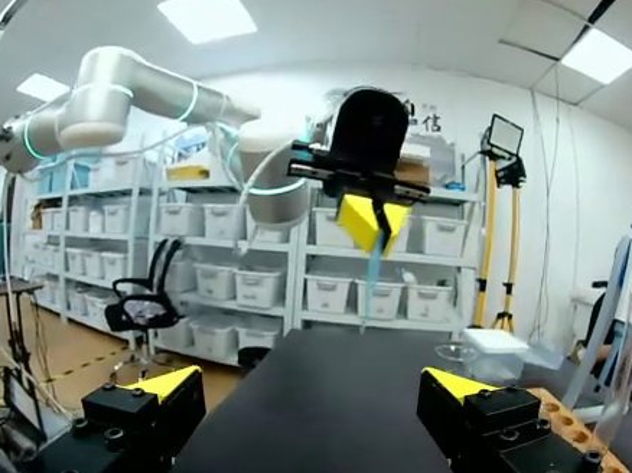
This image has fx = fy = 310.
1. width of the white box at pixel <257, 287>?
0.28 metres
